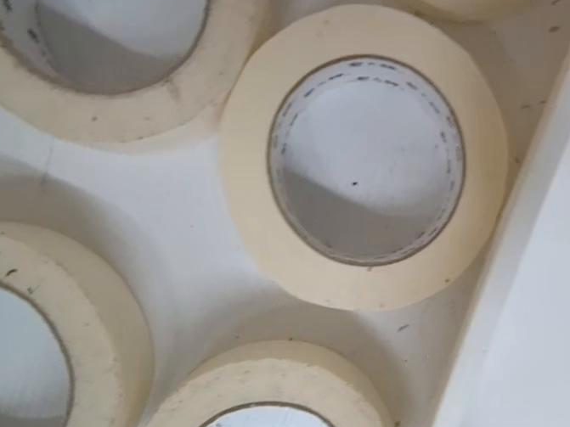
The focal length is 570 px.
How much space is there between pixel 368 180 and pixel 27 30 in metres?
0.148

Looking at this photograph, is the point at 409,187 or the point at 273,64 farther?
the point at 409,187

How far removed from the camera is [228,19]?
24.1 centimetres

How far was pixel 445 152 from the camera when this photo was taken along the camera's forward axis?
0.264 metres

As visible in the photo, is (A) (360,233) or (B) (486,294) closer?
(B) (486,294)

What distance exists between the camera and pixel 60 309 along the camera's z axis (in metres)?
0.250

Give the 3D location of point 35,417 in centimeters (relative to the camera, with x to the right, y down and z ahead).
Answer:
(-10.5, 8.6, 28.9)

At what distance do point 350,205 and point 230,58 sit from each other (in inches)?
3.07

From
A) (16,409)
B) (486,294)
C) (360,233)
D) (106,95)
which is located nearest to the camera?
(486,294)

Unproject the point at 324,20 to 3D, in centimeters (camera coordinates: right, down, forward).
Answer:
(1.8, -7.1, 23.7)

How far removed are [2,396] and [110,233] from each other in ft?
0.269

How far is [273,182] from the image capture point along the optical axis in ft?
0.788

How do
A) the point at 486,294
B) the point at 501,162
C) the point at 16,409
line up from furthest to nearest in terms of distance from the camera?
1. the point at 16,409
2. the point at 501,162
3. the point at 486,294

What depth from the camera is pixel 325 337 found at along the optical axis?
27.2 centimetres

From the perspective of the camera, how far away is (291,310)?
274mm

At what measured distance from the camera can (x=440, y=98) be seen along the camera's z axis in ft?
0.762

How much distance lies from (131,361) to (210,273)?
1.86 inches

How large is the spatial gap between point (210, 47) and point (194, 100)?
0.066 feet

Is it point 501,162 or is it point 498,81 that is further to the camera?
point 498,81

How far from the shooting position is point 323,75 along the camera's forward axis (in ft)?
0.797

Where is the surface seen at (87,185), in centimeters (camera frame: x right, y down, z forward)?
(-8.0, -1.0, 28.5)

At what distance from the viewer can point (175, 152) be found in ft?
0.917

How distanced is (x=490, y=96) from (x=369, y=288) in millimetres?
90
